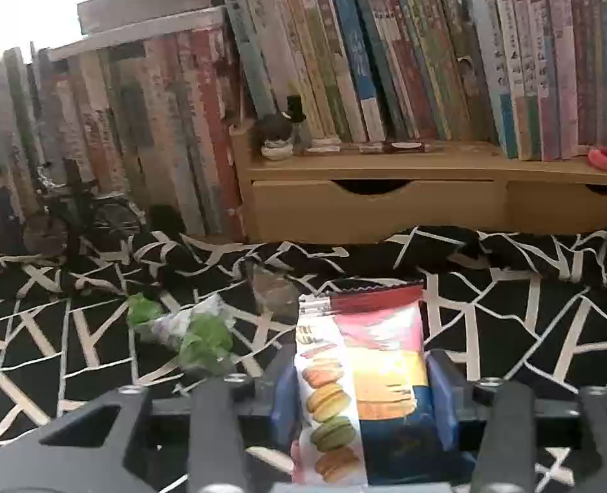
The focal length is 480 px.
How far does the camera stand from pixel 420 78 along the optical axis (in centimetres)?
44.9

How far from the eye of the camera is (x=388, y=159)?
1.459ft

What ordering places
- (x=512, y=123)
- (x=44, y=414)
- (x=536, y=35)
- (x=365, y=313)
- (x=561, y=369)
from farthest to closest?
(x=512, y=123) → (x=536, y=35) → (x=44, y=414) → (x=561, y=369) → (x=365, y=313)

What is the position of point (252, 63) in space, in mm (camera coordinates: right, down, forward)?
(-53, -177, 445)

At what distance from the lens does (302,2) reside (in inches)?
16.87

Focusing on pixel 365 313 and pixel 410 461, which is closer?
pixel 410 461

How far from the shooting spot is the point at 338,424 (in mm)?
112

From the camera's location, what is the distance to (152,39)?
17.57 inches

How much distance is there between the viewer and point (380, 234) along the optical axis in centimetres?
46.2

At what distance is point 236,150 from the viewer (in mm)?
469

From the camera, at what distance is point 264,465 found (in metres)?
0.260

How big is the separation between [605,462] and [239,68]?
0.455 meters

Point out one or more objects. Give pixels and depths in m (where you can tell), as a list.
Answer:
- cloth [595, 335]: 0.298 m
- small model bicycle [78, 216]: 0.526 m
- green-and-white wrapper [191, 329]: 0.334 m
- clear wrapper [272, 293]
- macaron snack packet [359, 380]: 0.118 m

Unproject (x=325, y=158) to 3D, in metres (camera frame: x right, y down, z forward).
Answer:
(0.021, -0.085, 0.461)

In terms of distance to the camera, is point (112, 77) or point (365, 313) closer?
point (365, 313)

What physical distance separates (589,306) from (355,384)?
0.956 ft

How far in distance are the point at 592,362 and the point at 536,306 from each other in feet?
0.225

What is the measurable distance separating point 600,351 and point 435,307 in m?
0.130
